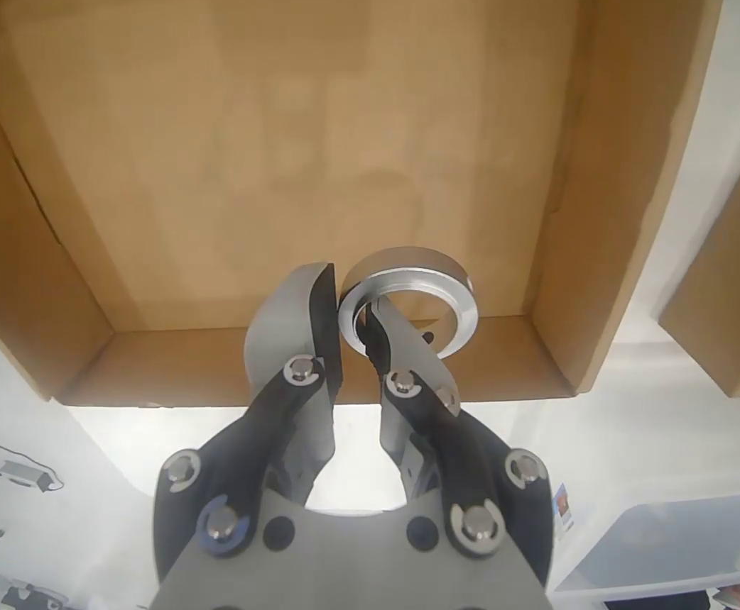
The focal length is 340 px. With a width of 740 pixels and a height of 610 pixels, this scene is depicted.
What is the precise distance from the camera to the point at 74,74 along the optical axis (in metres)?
0.153

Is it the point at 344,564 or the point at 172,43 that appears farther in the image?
the point at 172,43

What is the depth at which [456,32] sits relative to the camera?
0.145m

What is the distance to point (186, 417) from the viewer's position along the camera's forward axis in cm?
31.7

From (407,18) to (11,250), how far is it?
0.790ft

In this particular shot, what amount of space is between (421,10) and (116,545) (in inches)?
136.53

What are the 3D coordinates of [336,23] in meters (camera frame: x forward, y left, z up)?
(0.144, 0.015, 0.126)

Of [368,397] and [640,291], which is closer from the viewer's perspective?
[368,397]

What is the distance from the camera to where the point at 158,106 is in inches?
6.40

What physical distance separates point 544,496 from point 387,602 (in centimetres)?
3.9

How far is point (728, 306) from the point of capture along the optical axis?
181mm

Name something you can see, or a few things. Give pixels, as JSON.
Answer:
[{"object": "metal ring", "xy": [462, 305]}]

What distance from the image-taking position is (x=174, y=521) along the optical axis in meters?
0.061

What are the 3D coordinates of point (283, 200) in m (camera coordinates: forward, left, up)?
(0.190, 0.049, 0.059)

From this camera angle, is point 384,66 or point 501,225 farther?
point 501,225

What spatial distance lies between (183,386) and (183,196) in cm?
11.6

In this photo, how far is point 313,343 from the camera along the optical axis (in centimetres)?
10.7

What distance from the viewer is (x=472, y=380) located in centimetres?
19.6
